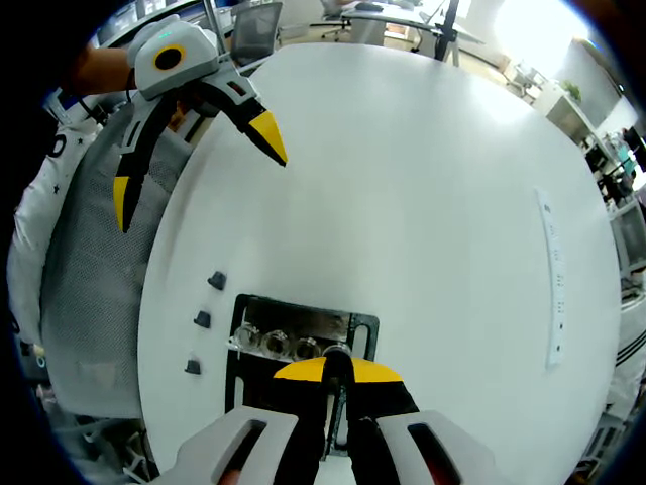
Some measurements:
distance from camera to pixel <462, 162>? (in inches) In this image, the depth of pixel <462, 162> is roughly 9.5 inches.
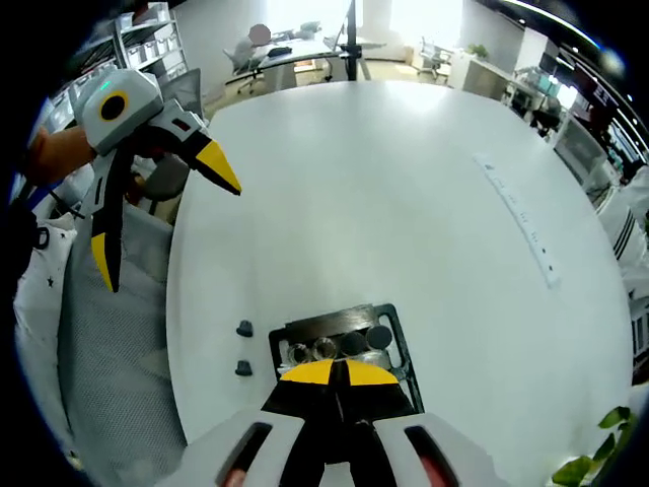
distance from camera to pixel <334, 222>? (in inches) In this image, the depth of pixel <334, 222> is roughly 10.8 inches.
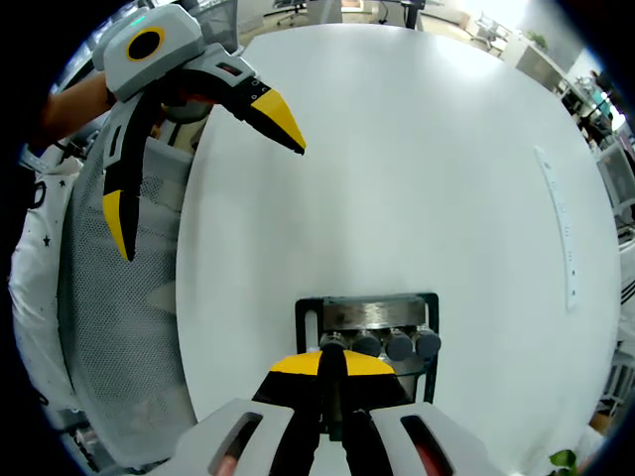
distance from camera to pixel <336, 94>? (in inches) In this image, the depth of pixel <336, 94> is roughly 9.4 inches.
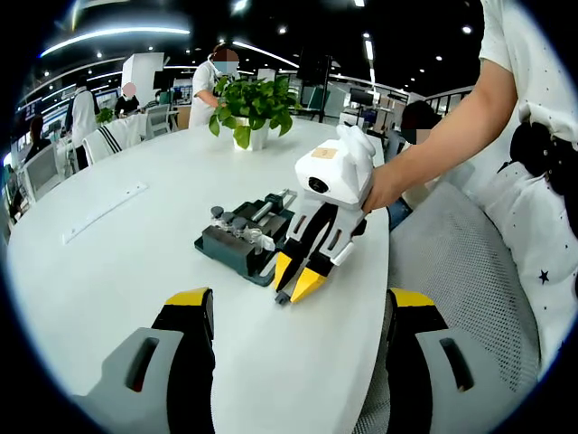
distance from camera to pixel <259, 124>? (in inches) In this image, the depth of pixel <259, 124> is roughly 24.4 inches.
